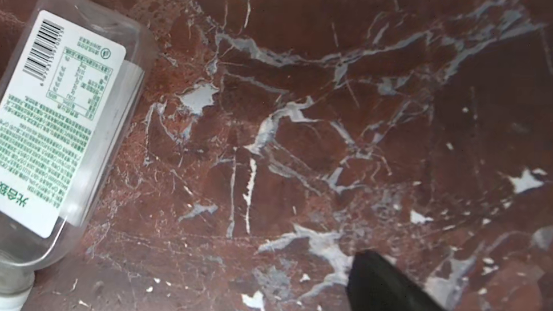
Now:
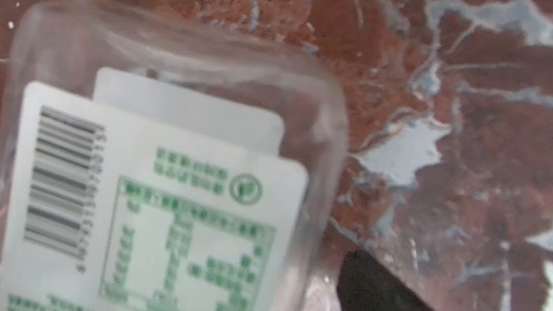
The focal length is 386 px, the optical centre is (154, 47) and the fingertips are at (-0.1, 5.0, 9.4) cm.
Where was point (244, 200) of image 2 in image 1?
[104, 57]
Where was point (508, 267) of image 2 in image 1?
[235, 160]
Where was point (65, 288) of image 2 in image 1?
[33, 93]
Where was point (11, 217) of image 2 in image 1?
[20, 61]
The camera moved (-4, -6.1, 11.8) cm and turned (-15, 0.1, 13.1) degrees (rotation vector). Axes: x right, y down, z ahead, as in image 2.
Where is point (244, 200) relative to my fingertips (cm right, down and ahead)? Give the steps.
Same point in image 1: (104, 57)
Lens distortion: small
Without the rotation = (104, 57) rotated by (15, -0.1, -13.1) degrees = (94, -33)
Shift in y = -33 − 200 = -233 px
Pixels from centre = -33 − 47 = -80 px
Depth = (focal length × move down − pixels from centre × move ahead) / shift = (386 × (-6.1) − (-80) × 11.8) / (-233) = (-2354.6 − (-944)) / (-233) = -1410.6 / (-233) = 6.1 cm
Right of the camera ≈ 1.4 cm
Down from the camera ≈ 2.2 cm
Offset = (right, down, depth) − fingertips = (1.4, 2.2, 6.1) − (-0.1, 5.0, 9.4) = (1.5, -2.8, -3.3) cm
Would closing now pinch that exact spot? no
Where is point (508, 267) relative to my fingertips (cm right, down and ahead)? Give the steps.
Same point in image 1: (235, 160)
Lens distortion: small
Without the rotation = (235, 160) rotated by (15, -0.1, -13.1) degrees = (243, 36)
Shift in x = 243 − 508 = -265 px
Pixels from centre = 243 − 154 = 89 px
Depth = (focal length × move right − pixels from centre × move ahead) / shift = (386 × (-4) − 89 × 11.8) / (-265) = (-1544 − 1050.2) / (-265) = -2594.2 / (-265) = 9.8 cm
Right of the camera ≈ 9.0 cm
Down from the camera ≈ 5.2 cm
Offset = (right, down, depth) − fingertips = (9.0, 5.2, 9.8) − (-0.1, 5.0, 9.4) = (9.1, 0.2, 0.4) cm
Would closing now pinch that exact spot? no
